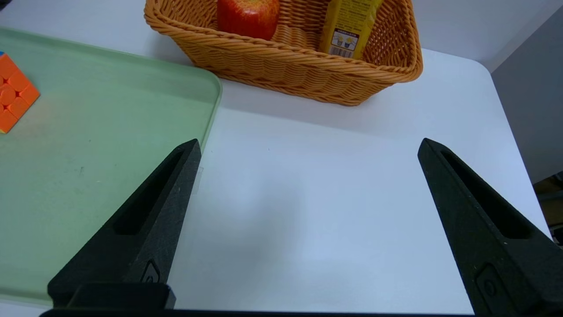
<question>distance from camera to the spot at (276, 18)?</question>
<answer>13.6 in</answer>
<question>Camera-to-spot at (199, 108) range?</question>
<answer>13.0 in</answer>
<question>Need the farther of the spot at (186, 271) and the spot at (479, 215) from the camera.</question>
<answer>the spot at (186, 271)</answer>
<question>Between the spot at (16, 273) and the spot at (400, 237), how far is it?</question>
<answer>13.2 in</answer>
